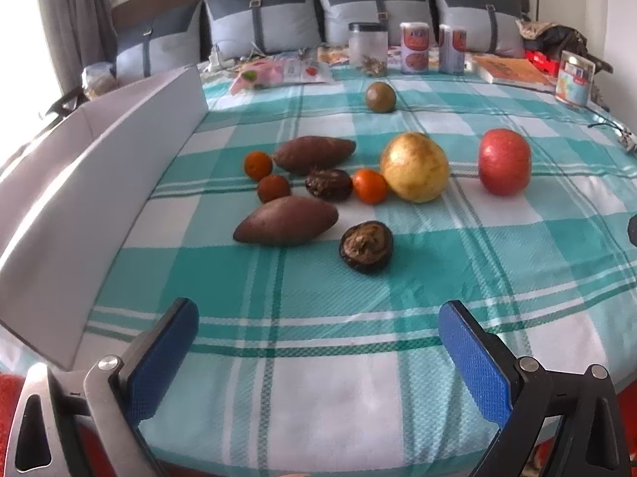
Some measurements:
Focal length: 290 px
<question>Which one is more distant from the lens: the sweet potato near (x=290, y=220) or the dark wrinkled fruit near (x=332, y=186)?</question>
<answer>the dark wrinkled fruit</answer>
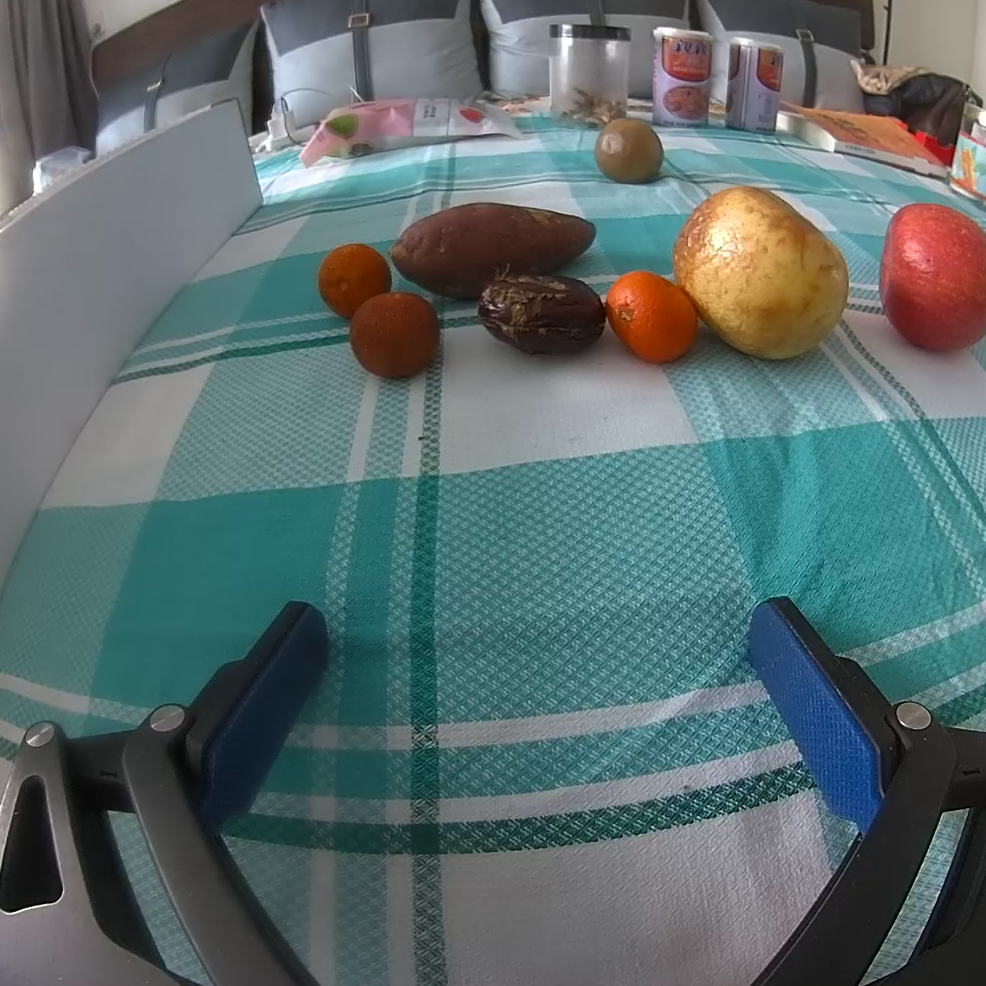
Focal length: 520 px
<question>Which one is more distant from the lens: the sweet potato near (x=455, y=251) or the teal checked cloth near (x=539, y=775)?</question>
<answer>the sweet potato</answer>
